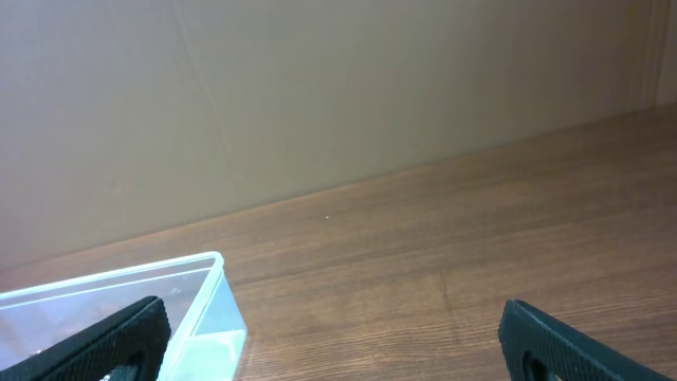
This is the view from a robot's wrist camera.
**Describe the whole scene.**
A brown wood-grain surface stretches across the view, with a plain beige-grey surface behind it. A pale, clear-looking container with a light rim sits at the lower left. Two dark gripper fingers show at the bottom edge, one on each side.

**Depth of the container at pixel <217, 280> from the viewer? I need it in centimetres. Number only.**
23.9

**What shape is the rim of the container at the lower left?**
The part of the rim in view has straight edges that meet at a rounded corner.

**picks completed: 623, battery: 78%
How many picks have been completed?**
623 picks have been completed.

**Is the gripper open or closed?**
It is open.

